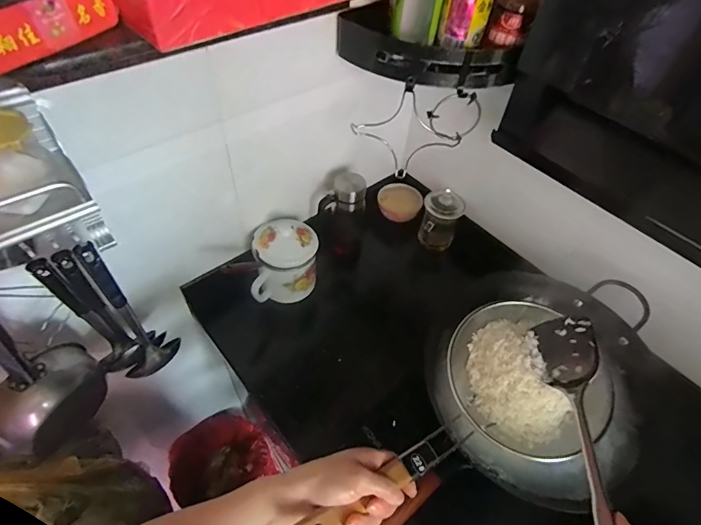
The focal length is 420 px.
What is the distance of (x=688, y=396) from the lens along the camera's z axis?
2.042ft

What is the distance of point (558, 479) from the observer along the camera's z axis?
57.7 centimetres

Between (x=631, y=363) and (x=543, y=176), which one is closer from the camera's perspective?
(x=631, y=363)

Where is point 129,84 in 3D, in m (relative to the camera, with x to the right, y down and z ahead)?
(-0.269, -0.218, 0.513)

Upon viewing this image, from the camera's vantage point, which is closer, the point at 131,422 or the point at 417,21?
the point at 417,21

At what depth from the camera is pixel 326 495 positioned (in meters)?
0.385

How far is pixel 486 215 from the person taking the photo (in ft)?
3.367

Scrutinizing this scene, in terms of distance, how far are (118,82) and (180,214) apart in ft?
0.820

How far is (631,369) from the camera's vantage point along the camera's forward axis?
26.60 inches

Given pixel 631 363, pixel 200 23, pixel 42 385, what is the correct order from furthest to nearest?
1. pixel 631 363
2. pixel 42 385
3. pixel 200 23

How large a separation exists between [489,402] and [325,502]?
28.6cm

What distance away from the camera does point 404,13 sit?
0.593 metres

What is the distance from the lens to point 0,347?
0.497 m

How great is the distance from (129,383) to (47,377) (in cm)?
48.9

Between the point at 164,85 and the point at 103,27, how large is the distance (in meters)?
0.194

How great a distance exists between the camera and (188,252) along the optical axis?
78.1 cm

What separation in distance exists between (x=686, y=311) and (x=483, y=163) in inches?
23.27

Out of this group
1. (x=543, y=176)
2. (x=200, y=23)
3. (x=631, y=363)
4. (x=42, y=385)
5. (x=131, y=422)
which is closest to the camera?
(x=200, y=23)

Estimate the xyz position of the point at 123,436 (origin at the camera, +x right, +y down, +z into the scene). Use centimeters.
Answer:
(-59.6, 45.6, 110.4)

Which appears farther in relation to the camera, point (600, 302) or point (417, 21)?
point (600, 302)

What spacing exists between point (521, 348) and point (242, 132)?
539mm

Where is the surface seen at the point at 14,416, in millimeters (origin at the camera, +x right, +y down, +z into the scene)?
(-432, 197, 542)

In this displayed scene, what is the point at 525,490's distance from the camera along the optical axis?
576 millimetres
